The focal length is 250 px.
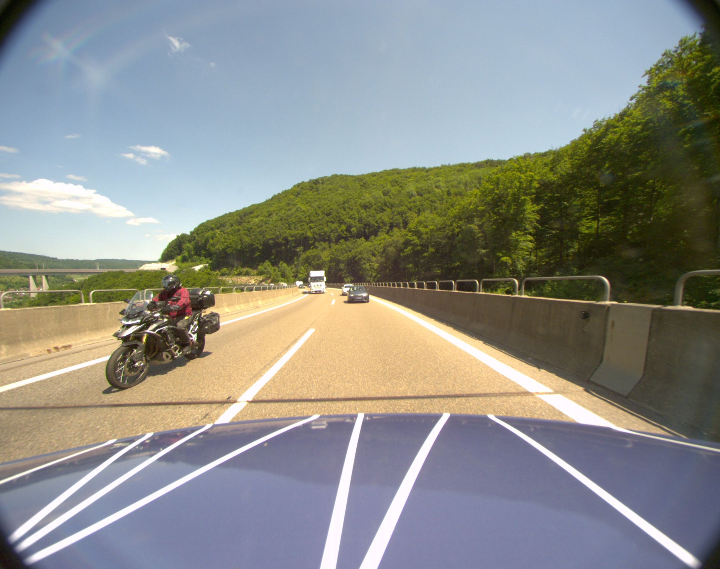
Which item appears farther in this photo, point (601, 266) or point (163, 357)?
point (601, 266)

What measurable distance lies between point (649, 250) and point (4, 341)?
2528 inches

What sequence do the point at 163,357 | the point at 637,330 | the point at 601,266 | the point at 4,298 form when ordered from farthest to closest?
1. the point at 601,266
2. the point at 4,298
3. the point at 163,357
4. the point at 637,330

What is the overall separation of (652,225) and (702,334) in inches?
2736

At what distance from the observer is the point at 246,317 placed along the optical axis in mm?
13631

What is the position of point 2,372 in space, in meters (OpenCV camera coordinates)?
(-7.50, 1.78, 5.28)

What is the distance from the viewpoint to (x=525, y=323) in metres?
5.16

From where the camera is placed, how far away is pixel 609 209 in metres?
51.7

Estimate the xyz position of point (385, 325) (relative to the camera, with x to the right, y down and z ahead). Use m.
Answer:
(0.89, 1.36, 9.11)

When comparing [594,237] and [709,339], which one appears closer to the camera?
[709,339]

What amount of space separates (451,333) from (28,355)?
1052cm

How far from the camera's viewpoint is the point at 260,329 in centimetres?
978

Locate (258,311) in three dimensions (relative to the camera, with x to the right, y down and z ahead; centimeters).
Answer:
(-692, 162, 1704)

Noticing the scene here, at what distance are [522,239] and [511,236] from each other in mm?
1989

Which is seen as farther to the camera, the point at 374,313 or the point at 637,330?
the point at 374,313

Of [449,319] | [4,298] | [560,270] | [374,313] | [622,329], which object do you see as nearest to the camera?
[622,329]

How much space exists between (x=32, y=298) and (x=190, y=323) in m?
4.63

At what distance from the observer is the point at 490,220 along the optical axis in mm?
56616

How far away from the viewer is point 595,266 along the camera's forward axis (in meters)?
46.0

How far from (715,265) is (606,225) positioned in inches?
1236

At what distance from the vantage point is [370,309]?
14958 mm

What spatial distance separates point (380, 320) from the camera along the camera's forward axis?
1055cm

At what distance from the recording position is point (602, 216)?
175 ft
